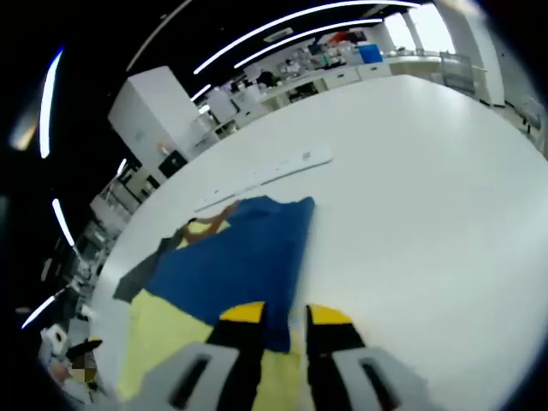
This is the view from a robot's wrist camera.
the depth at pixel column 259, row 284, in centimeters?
15.1 cm, roughly.
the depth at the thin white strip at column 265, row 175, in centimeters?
30.0 cm, roughly.
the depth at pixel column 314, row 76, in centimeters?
170.5 cm, roughly.
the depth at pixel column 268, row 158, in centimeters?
35.0 cm, roughly.
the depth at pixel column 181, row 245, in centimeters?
28.6 cm, roughly.
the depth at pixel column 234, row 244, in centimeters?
20.7 cm, roughly.
